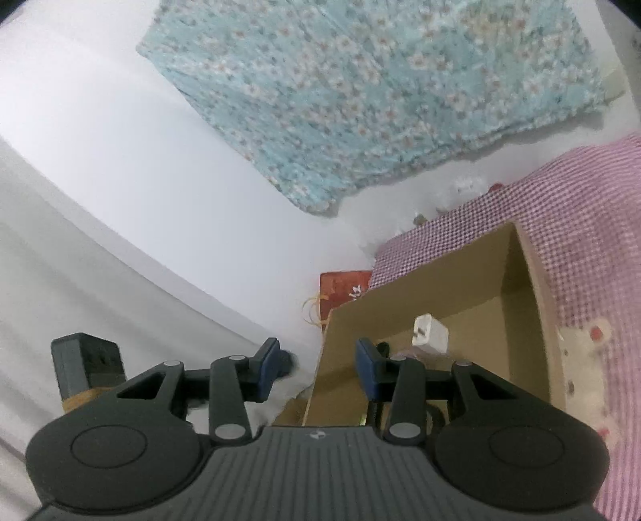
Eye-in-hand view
1. How far away does point [106, 142] sit from the point where this was shot?
29.2 in
2. How far away does point [277, 185] sit from the point where this was shot?
44.8 in
3. How far away does point [339, 490] sit from the point where this was shot?
1.6 in
4. How far away does point [509, 293] sit from the point where this was shot?
13.2 in
